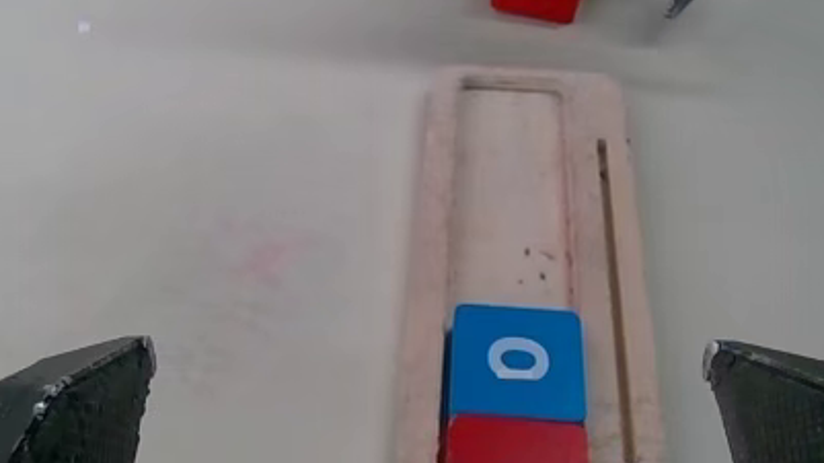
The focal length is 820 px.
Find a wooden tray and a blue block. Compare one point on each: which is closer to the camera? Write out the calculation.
Wooden tray: at (525, 219), depth ≈ 22.1 cm
Blue block: at (514, 359), depth ≈ 18.6 cm
Comparison: 18.6 < 22.1
Closer: blue block
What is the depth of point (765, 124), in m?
0.249
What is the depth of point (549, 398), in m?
0.180
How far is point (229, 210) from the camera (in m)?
0.229
